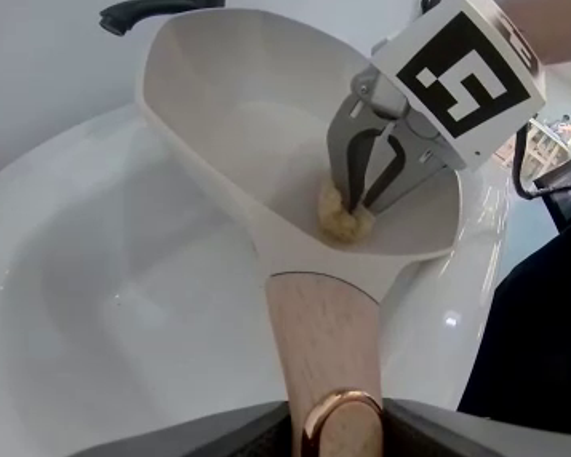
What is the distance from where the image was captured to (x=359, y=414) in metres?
0.064

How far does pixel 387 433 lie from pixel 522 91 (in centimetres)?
16.5

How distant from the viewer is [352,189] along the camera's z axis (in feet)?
0.746

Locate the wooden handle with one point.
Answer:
(320,341)

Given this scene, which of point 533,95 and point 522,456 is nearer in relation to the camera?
point 522,456

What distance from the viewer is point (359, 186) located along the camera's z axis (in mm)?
227

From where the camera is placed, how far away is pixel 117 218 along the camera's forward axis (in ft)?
0.673

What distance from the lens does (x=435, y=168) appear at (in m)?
0.171

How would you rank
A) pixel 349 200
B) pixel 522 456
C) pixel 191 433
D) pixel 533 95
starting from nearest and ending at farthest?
1. pixel 522 456
2. pixel 191 433
3. pixel 533 95
4. pixel 349 200

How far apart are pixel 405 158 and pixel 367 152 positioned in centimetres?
3.8

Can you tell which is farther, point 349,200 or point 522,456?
point 349,200

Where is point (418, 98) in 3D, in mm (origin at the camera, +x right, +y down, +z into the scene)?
(70, -77, 119)

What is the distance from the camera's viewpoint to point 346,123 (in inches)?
7.47

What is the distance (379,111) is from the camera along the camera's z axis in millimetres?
146

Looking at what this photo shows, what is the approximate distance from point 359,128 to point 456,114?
0.083 meters

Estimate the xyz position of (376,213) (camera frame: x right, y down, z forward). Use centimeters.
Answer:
(9.0, -1.7, 23.2)

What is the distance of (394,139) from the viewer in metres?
0.180
